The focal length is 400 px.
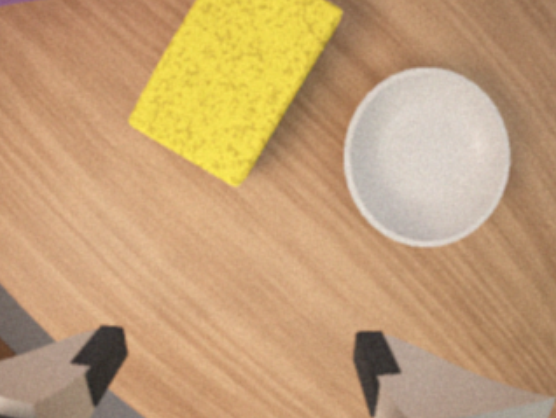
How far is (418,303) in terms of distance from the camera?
0.24m

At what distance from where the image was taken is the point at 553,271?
234mm

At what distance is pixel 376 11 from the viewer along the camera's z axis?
0.687ft

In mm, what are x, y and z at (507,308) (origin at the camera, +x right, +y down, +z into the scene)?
(158, 68, 240)

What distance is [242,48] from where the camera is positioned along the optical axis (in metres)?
0.19

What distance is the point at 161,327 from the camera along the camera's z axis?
25.0 cm

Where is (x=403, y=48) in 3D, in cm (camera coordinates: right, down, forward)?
(7.3, -9.3, 21.3)

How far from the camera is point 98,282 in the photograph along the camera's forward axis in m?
0.25

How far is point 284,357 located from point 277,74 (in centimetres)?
17.4

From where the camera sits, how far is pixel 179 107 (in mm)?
193

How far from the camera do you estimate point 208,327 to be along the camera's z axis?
249mm
